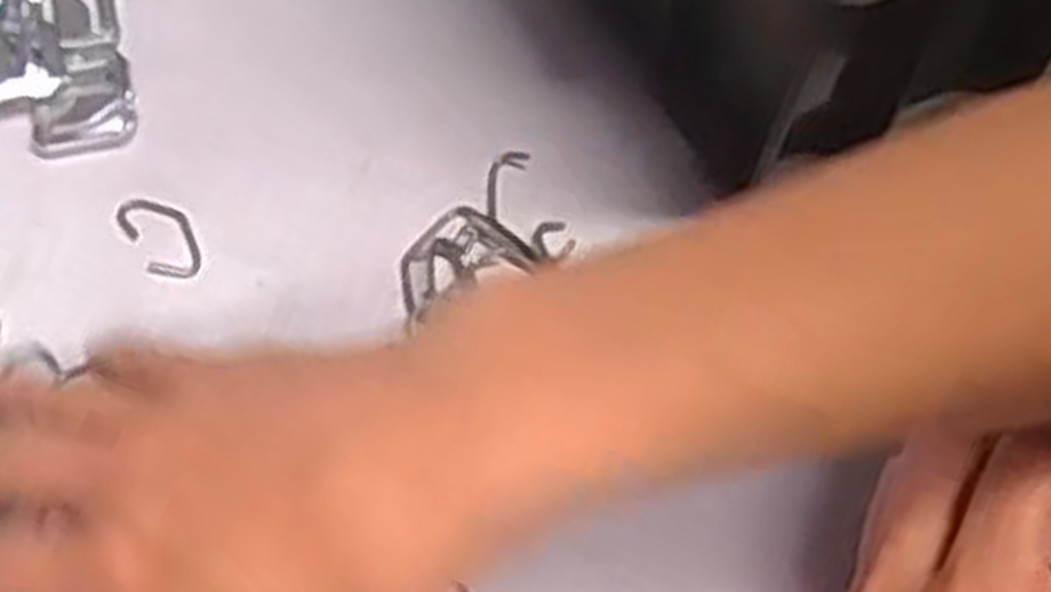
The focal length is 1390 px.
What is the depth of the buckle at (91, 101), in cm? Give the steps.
Edge pixels: (32, 118), (137, 118)
Real size ≈ 3.1 cm
Apparent size = 137 − 32 = 105 px
Distance = focal length × real size ÷ apparent size = 1390 × 3.1 ÷ 105 = 41.0 cm
